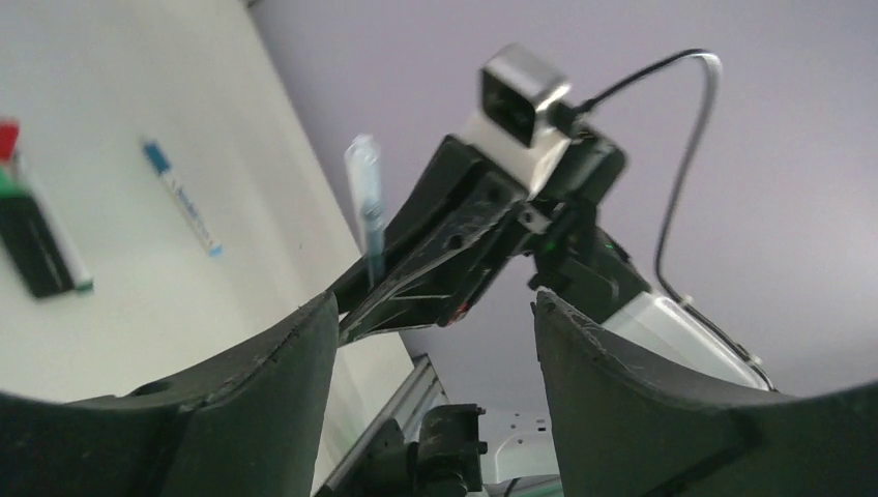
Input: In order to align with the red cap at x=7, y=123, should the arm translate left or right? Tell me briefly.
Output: To center on the red cap at x=7, y=123, the arm must translate left.
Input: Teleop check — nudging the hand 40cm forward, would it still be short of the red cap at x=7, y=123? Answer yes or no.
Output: no
